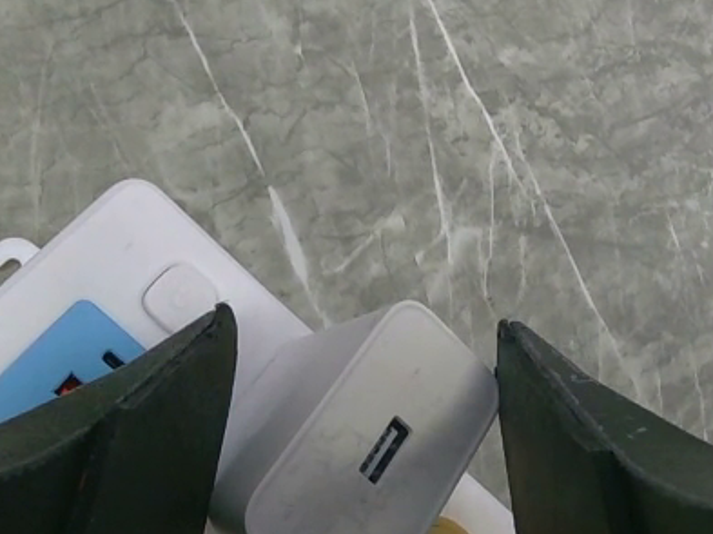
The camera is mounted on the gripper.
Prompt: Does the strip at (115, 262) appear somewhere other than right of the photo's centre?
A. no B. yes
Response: B

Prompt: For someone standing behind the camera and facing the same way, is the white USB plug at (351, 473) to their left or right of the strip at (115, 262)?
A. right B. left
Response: A

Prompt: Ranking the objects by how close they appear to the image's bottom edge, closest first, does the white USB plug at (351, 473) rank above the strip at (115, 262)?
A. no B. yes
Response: B

